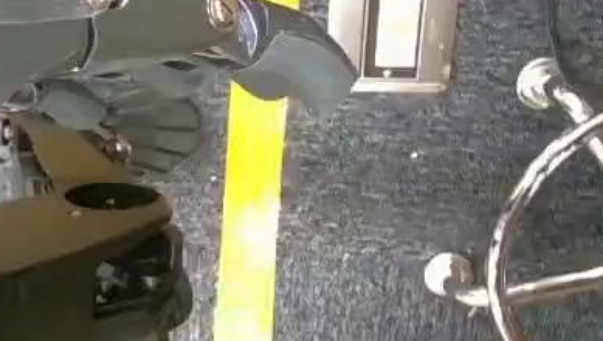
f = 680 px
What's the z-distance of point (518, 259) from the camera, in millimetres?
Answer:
Its depth is about 538 millimetres.
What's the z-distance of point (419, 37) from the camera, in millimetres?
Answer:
Its depth is about 506 millimetres.
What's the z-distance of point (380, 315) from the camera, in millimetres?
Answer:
Its depth is about 538 millimetres.
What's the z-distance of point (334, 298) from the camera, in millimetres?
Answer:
Its depth is about 534 millimetres.
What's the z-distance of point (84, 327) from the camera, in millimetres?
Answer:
Its depth is about 219 millimetres.
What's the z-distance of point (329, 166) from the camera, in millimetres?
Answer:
Its depth is about 519 millimetres.
